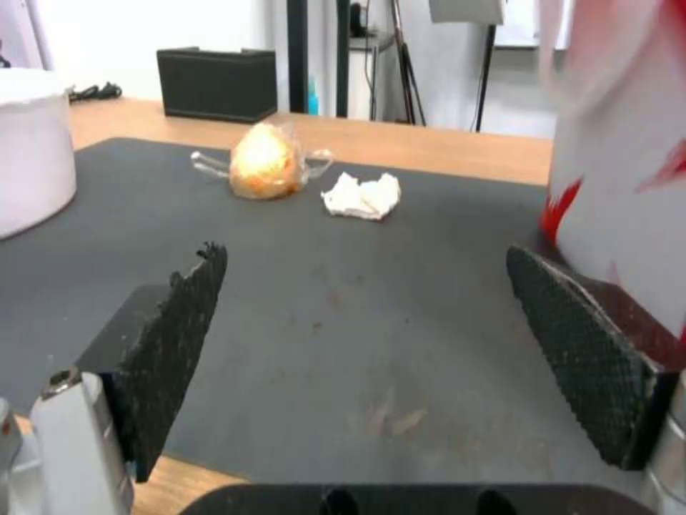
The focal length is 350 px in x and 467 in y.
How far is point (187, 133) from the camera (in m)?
0.623
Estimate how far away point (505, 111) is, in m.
2.703
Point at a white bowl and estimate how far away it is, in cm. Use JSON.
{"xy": [36, 149], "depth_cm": 32.4}
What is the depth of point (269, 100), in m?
0.739
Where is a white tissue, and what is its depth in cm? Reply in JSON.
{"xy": [370, 201], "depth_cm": 37.3}
